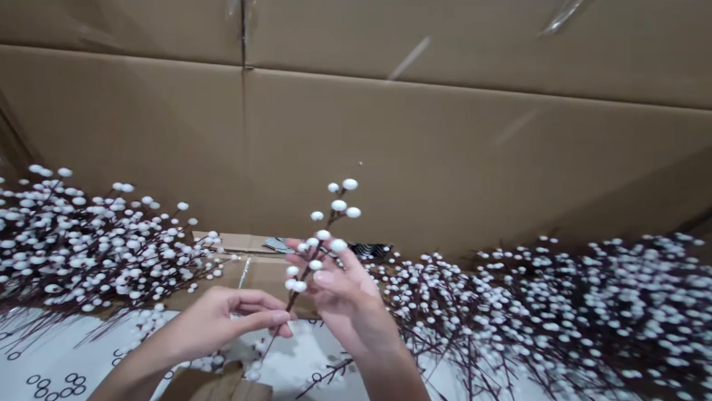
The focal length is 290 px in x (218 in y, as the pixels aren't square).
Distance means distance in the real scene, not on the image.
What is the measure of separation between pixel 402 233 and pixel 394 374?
0.358 meters

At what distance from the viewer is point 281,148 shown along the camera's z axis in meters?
0.422

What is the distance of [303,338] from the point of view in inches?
16.35

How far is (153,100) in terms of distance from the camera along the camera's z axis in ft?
1.168

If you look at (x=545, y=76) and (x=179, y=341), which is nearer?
(x=179, y=341)

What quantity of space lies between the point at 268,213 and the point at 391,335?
0.331 m

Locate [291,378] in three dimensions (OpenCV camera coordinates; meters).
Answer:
(-0.089, 0.335, 0.364)

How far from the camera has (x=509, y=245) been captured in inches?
24.34

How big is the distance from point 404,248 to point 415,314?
17.0cm

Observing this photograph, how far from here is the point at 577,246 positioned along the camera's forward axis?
65.5cm

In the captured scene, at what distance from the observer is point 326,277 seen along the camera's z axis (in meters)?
0.219

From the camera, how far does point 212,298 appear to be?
0.721 ft

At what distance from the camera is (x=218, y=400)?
11.72 inches

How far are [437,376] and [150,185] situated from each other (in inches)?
23.83

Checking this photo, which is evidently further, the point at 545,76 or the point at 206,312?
the point at 545,76

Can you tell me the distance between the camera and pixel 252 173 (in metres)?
0.439

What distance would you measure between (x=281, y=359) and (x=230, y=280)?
0.202 meters

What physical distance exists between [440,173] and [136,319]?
1.906 ft

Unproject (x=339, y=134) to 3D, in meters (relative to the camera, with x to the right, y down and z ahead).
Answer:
(-0.027, -0.123, 0.425)

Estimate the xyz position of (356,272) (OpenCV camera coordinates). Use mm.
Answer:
(0, 94, 273)
